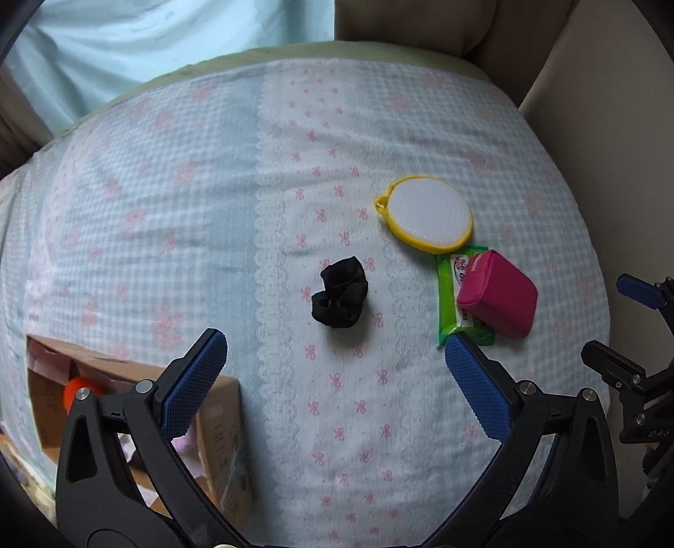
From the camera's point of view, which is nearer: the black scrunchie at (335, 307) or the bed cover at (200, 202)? the black scrunchie
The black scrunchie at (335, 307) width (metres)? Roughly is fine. Just about 0.04 m.
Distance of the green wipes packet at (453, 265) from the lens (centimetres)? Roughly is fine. Close to 27 cm.
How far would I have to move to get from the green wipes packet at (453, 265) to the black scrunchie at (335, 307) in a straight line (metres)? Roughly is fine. The distance is about 0.14 m.
